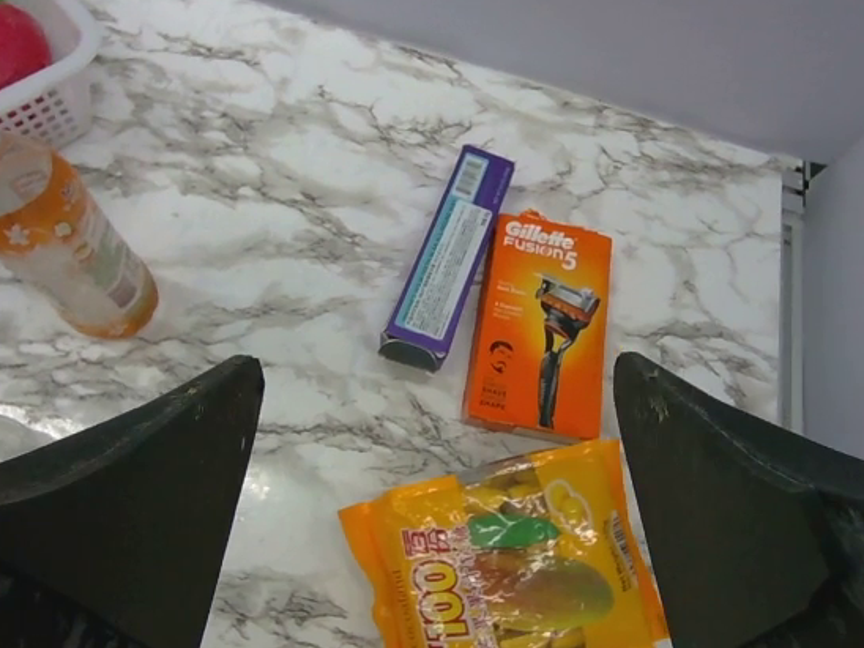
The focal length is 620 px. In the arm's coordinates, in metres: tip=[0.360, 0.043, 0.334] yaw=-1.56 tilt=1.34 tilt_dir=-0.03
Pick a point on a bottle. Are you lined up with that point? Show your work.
Bottle: at (22, 204)
Where the gripper would land if it went straight down: (394, 504)
Error right in the picture: about -0.194 m
Error up in the picture: about 0.126 m
Picture right, in the arm's axes = (cos(yaw), sin(yaw)) = (cos(-1.56), sin(-1.56)) = (0.011, -1.000)
Picture up, in the arm's axes = (-sin(yaw), cos(yaw)) = (1.000, 0.011)
Move = error right * picture right + error up * picture up = -0.194 * (0.011, -1.000) + 0.126 * (1.000, 0.011) = (0.124, 0.195) m
Target = tip + move = (0.360, 0.043) + (0.124, 0.195) = (0.484, 0.238) m
Distance to move = sqrt(0.124^2 + 0.195^2) = 0.231 m
Lined up (within 0.02 m)? 0.231 >= 0.02, so no
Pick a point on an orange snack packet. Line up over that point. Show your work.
Orange snack packet: at (506, 558)
Where the gripper would land if it went straight down: (394, 504)
Error right in the picture: about 0.068 m
Error up in the picture: about -0.032 m
Picture right, in the arm's axes = (cos(yaw), sin(yaw)) = (cos(-1.56), sin(-1.56)) = (0.011, -1.000)
Picture up, in the arm's axes = (-sin(yaw), cos(yaw)) = (1.000, 0.011)
Move = error right * picture right + error up * picture up = 0.068 * (0.011, -1.000) + (-0.032) * (1.000, 0.011) = (-0.031, -0.068) m
Target = tip + move = (0.360, 0.043) + (-0.031, -0.068) = (0.329, -0.025) m
Distance to move = sqrt((-0.031)^2 + (-0.068)^2) = 0.075 m
Lined up before moving (within 0.02 m)? 0.075 >= 0.02, so no
